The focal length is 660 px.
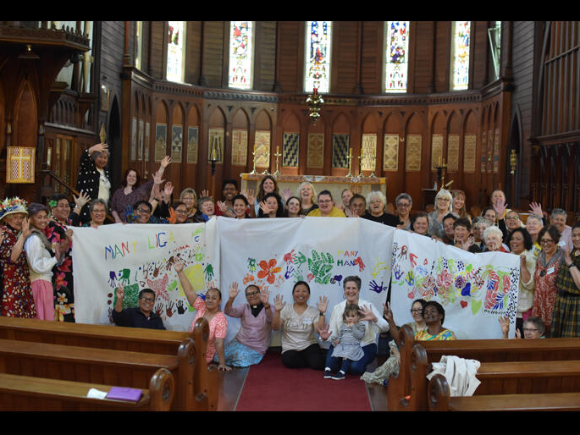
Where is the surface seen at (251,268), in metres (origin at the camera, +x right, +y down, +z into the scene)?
(-0.41, 0.54, 6.94)

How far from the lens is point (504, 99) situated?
16886mm

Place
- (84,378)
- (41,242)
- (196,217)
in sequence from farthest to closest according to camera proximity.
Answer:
(196,217) → (41,242) → (84,378)

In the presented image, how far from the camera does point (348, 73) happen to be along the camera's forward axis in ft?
72.4

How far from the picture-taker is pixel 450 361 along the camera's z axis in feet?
13.4

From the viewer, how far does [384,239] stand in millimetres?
6859

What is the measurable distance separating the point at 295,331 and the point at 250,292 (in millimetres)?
591

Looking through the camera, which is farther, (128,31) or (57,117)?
(128,31)

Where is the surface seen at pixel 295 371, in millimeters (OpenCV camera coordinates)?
(57, 1482, 6289)

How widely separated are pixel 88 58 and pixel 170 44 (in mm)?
6641

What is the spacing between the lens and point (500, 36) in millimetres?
17479

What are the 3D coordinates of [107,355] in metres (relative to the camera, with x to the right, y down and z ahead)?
(-1.11, 0.84, 4.01)

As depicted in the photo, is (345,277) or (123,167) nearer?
(345,277)

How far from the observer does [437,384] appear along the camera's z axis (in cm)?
345

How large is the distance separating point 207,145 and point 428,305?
52.9ft

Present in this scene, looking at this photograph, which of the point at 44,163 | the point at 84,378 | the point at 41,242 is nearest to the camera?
the point at 84,378

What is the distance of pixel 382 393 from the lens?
5.74 m

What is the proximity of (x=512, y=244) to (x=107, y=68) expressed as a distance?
38.4 ft

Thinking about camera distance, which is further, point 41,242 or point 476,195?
point 476,195

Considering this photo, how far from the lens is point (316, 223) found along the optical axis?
693cm

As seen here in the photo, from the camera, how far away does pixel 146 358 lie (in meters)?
4.00

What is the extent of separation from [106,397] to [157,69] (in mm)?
17251

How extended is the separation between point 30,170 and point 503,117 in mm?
11933
